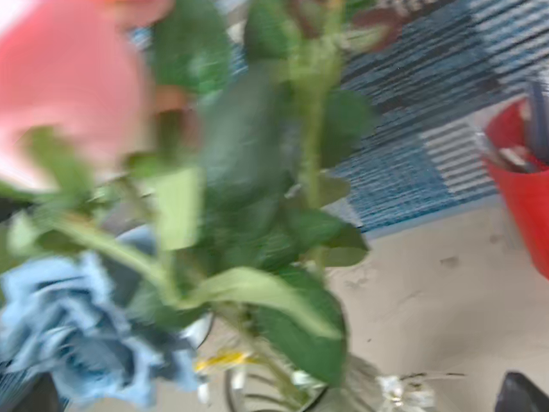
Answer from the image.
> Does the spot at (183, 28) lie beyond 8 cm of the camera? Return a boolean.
true
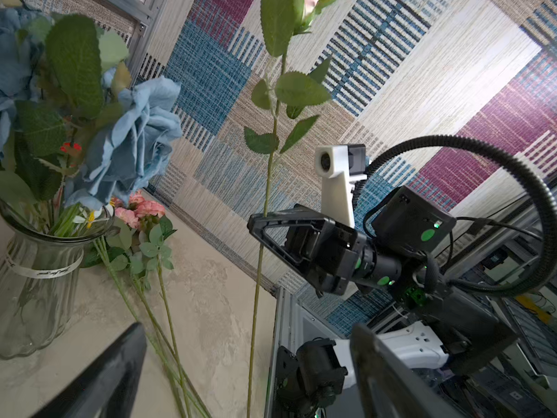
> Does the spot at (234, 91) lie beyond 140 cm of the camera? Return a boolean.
false
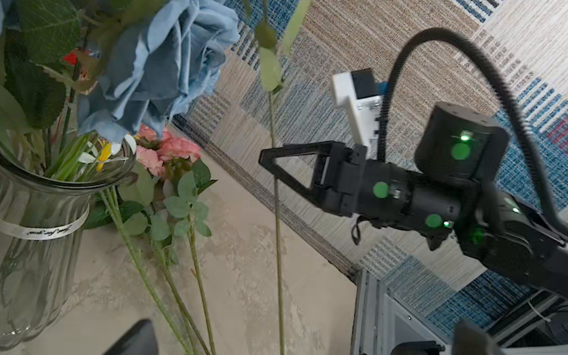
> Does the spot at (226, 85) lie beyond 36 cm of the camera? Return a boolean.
true
